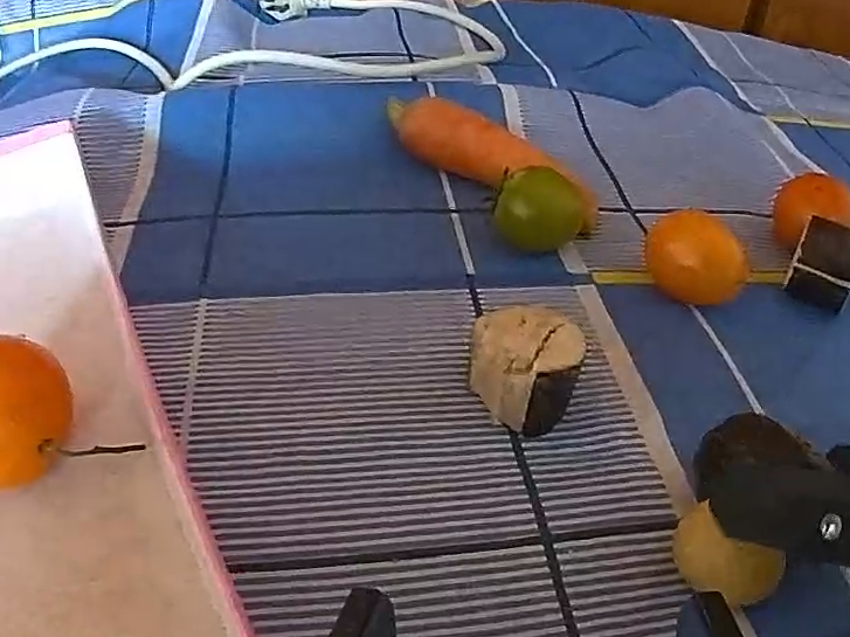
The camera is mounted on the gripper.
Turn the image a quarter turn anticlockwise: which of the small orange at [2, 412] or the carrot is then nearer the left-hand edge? the carrot
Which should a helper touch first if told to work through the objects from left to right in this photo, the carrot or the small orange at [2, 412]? the small orange
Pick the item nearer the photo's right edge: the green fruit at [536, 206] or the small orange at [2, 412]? the green fruit
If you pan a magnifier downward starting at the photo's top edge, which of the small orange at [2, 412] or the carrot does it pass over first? the carrot
